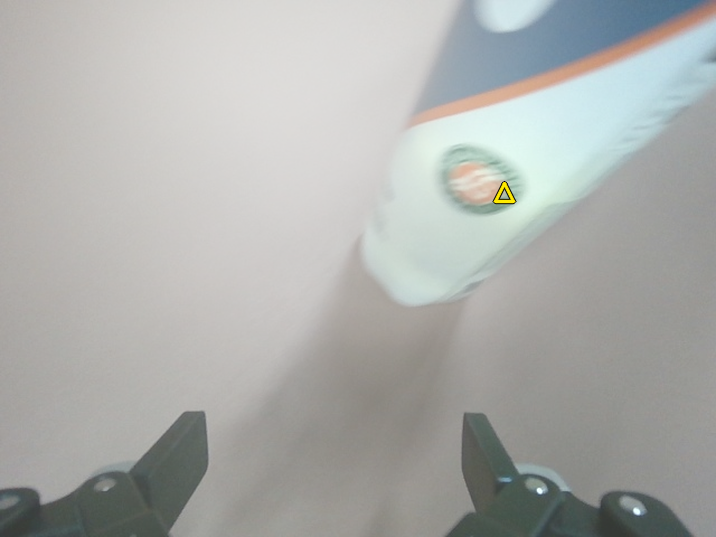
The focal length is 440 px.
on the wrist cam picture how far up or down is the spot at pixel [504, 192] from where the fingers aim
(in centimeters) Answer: 9 centimeters up.
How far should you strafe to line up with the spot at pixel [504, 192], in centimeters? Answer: 6 centimeters right.
